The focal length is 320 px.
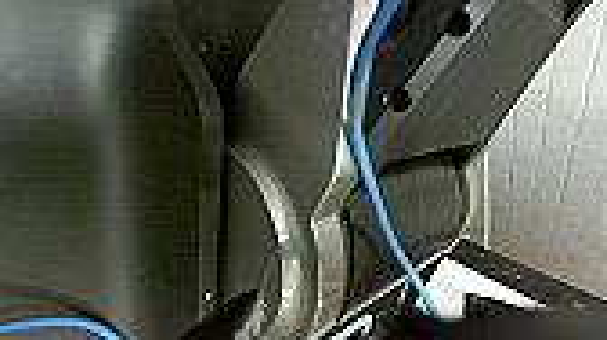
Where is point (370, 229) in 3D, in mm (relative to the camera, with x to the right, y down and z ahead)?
(32, 23, 147)

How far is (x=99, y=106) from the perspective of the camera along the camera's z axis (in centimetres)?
14.6

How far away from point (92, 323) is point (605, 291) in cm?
183.4

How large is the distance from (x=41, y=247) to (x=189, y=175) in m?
0.07

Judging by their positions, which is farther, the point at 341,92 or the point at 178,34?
the point at 178,34

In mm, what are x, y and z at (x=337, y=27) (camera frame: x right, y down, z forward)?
(14, -56, 119)

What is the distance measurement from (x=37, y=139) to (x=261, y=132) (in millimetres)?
93

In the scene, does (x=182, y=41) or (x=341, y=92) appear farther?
(x=182, y=41)

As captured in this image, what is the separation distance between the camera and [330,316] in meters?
0.14

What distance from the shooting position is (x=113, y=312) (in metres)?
0.17

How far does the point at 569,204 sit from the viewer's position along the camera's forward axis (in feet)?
3.61

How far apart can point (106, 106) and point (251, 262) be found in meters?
0.10

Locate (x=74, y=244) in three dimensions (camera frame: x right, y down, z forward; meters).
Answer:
(-0.105, 0.030, 0.151)

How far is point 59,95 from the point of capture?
13.7 centimetres

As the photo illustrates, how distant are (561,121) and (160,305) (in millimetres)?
1113

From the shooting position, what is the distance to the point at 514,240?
144.3cm

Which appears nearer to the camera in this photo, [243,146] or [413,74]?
[413,74]

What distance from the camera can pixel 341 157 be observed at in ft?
0.39

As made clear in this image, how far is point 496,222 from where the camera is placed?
1425mm

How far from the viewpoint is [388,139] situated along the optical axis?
11.9cm

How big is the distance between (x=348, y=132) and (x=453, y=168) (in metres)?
0.12
